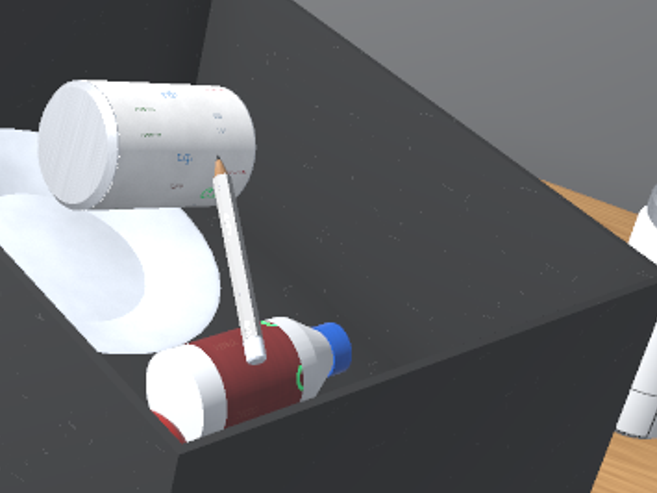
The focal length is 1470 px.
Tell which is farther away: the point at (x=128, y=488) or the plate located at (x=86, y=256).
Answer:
the plate located at (x=86, y=256)
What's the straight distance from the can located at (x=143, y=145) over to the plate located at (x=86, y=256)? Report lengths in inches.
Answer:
3.1 inches
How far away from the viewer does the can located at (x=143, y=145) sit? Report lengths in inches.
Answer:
32.8 inches
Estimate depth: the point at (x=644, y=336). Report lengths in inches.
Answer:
29.6 inches
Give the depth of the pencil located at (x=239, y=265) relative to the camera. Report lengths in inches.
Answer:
32.1 inches
